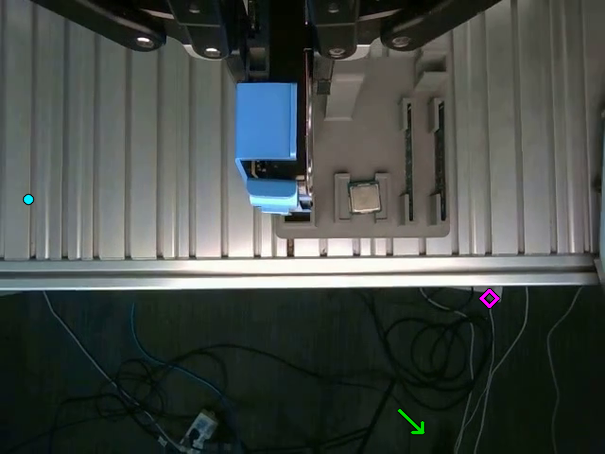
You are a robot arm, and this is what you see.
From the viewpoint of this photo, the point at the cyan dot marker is 460 mm away.
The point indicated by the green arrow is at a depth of 1274 mm.
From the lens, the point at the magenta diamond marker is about 1277 mm away.
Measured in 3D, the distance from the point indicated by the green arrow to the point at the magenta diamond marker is 517 mm.
